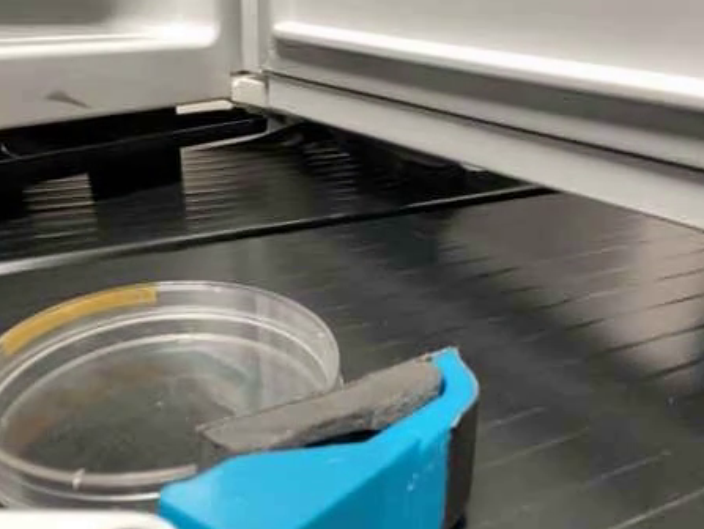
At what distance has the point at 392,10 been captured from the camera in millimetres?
331

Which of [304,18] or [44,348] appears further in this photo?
[304,18]

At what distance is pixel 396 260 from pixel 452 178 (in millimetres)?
137

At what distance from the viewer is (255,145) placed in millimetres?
490

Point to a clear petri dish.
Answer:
(151, 386)

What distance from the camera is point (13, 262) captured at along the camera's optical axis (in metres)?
0.295

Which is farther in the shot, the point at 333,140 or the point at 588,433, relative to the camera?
the point at 333,140

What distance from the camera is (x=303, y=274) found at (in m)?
0.295

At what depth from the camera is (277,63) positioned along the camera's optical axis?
0.405m

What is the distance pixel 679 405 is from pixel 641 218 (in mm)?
181

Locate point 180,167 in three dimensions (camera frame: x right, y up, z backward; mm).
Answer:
(-100, 57, -418)

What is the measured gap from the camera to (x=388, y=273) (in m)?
0.299

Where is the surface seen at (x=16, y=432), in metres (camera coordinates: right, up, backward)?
(-0.085, -0.043, -0.180)

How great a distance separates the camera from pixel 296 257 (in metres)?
0.311

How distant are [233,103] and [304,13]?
0.084 m

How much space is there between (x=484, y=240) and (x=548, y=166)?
6.7 cm

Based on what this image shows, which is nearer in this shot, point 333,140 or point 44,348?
point 44,348

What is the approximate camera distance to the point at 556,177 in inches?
10.84
